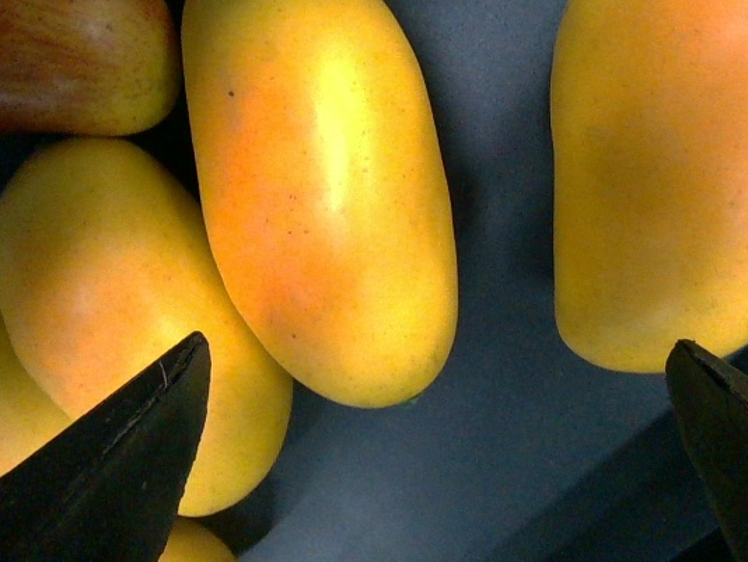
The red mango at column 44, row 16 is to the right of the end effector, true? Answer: No
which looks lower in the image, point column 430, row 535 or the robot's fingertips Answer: Point column 430, row 535
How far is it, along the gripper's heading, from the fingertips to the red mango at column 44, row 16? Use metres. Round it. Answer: 0.06
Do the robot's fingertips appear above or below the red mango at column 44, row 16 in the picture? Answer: Below
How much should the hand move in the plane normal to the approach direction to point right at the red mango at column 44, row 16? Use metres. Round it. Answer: 0.09 left; 0.05 up
